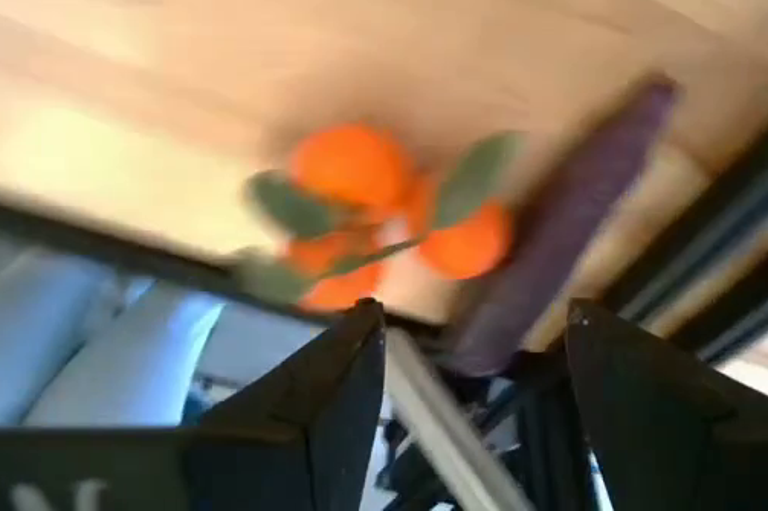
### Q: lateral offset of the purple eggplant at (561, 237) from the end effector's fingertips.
1.5 in to the right, roughly.

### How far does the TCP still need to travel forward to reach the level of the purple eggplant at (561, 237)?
3.2 in from the fingertips.

